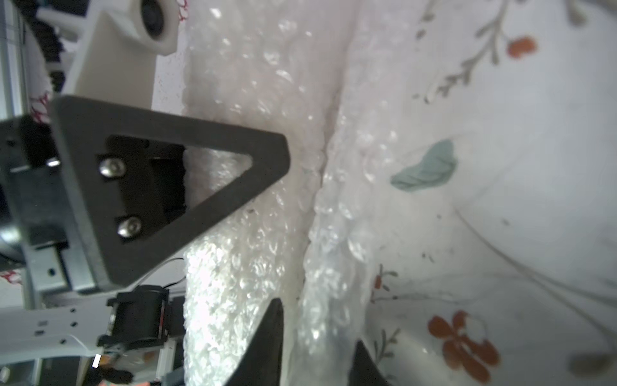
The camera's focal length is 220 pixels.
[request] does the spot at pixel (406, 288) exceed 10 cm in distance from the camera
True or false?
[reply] false
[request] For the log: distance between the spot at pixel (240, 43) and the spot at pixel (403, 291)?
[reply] about 11.0 cm
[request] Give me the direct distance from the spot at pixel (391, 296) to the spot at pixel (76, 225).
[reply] about 11.5 cm
